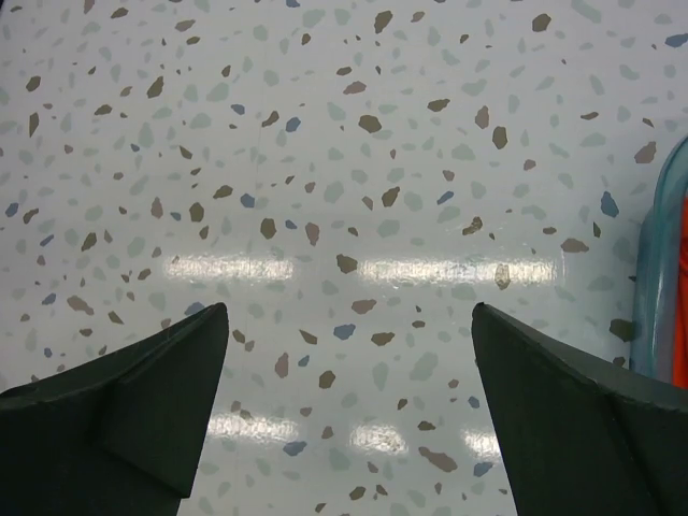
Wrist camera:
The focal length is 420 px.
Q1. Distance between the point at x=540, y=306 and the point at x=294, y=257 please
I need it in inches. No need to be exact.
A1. 8 inches

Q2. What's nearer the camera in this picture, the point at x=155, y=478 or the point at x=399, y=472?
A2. the point at x=155, y=478

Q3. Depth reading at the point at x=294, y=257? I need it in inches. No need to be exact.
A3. 14 inches

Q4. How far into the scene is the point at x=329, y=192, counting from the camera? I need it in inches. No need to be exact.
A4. 15 inches

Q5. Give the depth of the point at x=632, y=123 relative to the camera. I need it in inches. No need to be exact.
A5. 14 inches

